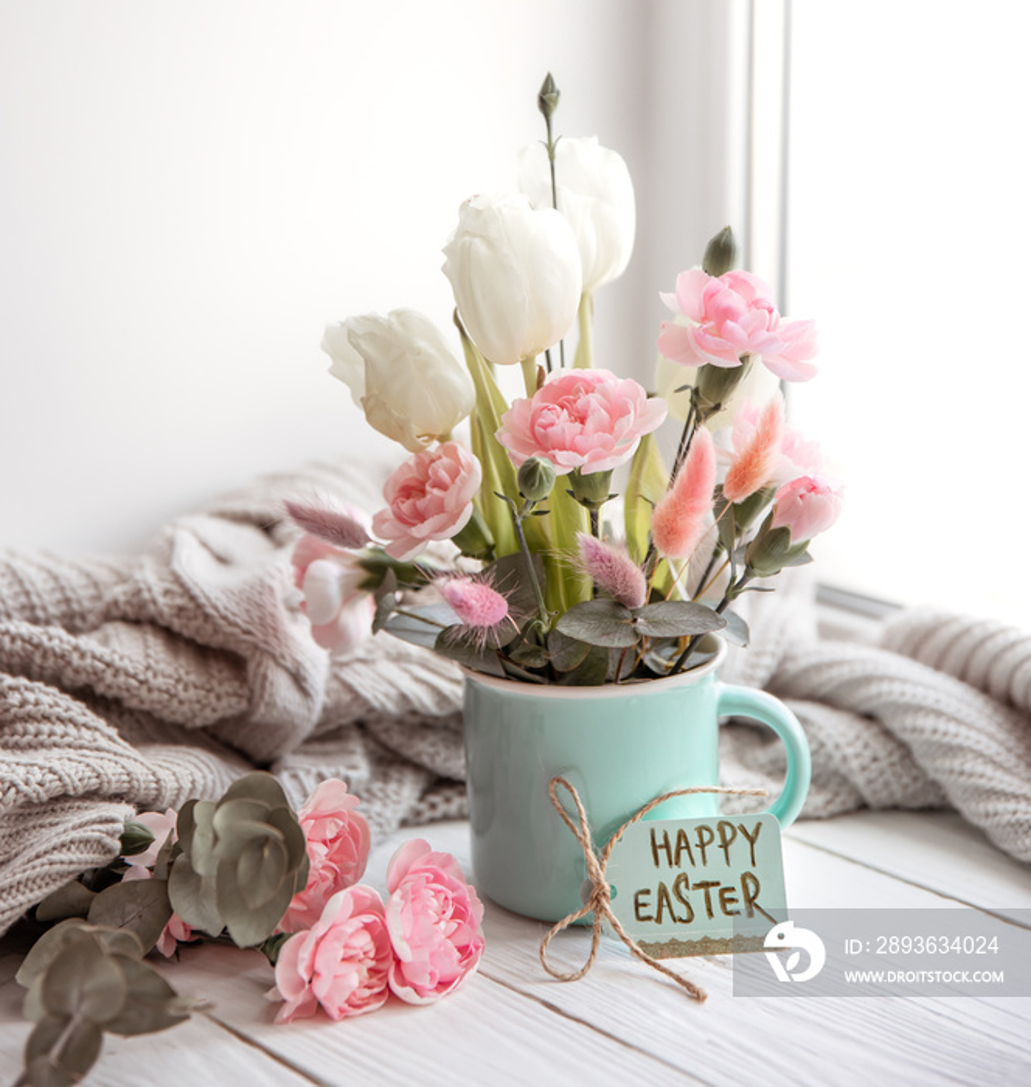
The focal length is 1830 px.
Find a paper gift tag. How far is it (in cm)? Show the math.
Pixel: (699, 884)
Edge pixels: (614, 892), (783, 875)
Apparent size = √((783 - 614)² + (892 - 875)²) = 170 px
True size ≈ 5.7 cm
Distance = focal length · true size / apparent size = 1830 · 5.7 / 170 = 61.4 cm
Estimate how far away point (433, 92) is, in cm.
81.7
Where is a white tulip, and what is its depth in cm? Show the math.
Pixel: (513, 275)
Edge pixels: (499, 196), (527, 357)
Apparent size = √((527 - 499)² + (357 - 196)²) = 163 px
True size ≈ 5.1 cm
Distance = focal length · true size / apparent size = 1830 · 5.1 / 163 = 57.3 cm
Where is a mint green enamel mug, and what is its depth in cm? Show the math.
Pixel: (598, 767)
Edge pixels: (471, 817), (781, 705)
Apparent size = √((781 - 471)² + (817 - 705)²) = 330 px
True size ≈ 11.2 cm
Distance = focal length · true size / apparent size = 1830 · 11.2 / 330 = 62.1 cm
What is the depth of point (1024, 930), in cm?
63.5
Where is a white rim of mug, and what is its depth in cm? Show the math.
Pixel: (600, 690)
Edge pixels: (469, 680), (721, 662)
Apparent size = √((721 - 469)² + (680 - 662)²) = 253 px
True size ≈ 8.4 cm
Distance = focal length · true size / apparent size = 1830 · 8.4 / 253 = 60.8 cm
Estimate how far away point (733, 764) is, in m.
0.745
